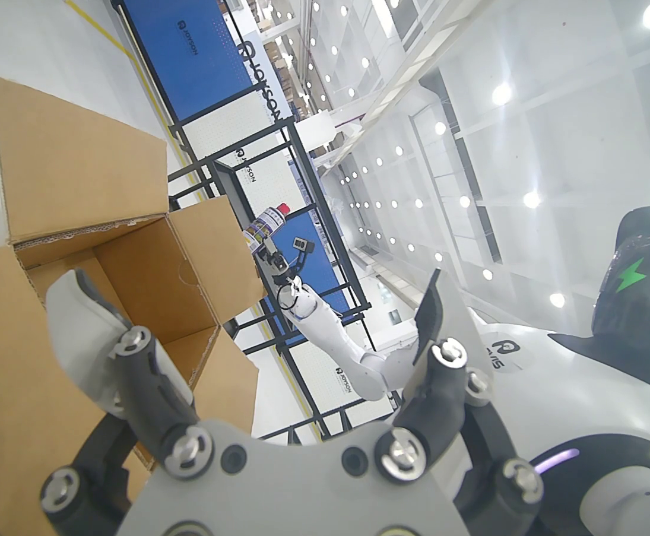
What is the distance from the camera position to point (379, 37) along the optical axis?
4.557 meters

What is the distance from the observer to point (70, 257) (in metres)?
0.400

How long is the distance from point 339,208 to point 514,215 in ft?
10.893

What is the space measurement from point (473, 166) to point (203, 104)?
14.514 ft

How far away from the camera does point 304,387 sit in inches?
136.95

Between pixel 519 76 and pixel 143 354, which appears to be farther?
pixel 519 76

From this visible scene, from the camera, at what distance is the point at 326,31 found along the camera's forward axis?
5.210 metres

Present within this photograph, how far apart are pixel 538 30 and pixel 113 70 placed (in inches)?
193.61

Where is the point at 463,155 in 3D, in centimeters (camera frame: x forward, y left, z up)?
(505.1, -240.7, 195.5)

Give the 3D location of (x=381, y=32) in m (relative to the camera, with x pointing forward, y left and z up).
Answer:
(4.516, -0.953, 3.867)

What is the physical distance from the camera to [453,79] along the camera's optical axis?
467.9cm

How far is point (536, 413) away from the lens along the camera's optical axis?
0.349 meters

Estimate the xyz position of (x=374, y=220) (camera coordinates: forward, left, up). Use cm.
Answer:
(676.4, -114.3, 111.0)

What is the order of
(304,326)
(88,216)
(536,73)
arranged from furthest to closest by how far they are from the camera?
(536,73), (304,326), (88,216)

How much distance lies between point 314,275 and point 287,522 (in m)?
3.349

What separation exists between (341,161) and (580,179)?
4.210 meters

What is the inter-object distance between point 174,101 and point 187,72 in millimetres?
330

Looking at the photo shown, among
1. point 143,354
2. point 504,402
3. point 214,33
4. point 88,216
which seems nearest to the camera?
point 143,354

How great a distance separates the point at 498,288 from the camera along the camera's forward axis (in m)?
5.426

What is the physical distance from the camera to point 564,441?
1.053ft

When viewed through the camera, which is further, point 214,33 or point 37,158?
point 214,33

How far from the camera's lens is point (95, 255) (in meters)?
0.462

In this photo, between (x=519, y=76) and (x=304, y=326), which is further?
(x=519, y=76)
